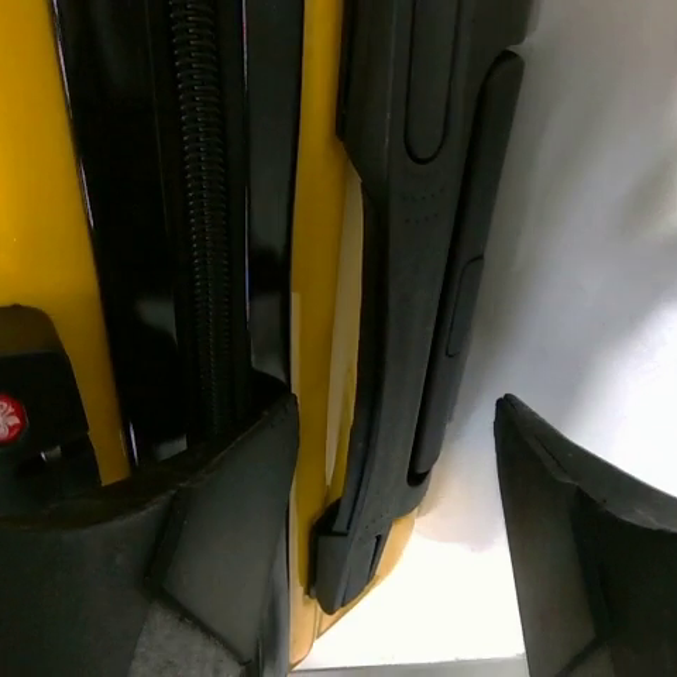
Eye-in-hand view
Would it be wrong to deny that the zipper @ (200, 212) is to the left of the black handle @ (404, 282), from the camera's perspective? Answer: yes
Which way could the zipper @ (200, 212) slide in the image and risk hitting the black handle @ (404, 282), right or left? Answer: right
